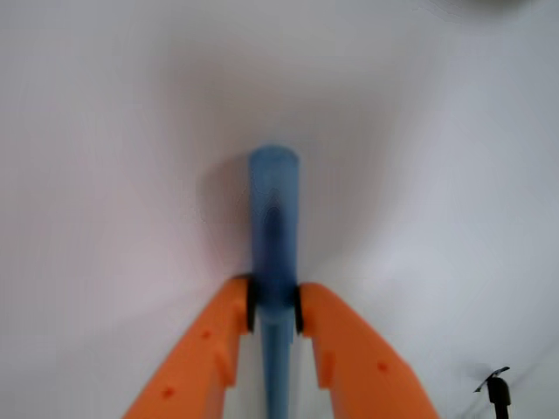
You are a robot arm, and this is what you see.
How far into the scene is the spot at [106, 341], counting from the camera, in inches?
roughly 5.5 in
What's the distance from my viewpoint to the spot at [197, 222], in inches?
roughly 4.8 in
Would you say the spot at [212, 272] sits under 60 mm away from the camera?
no
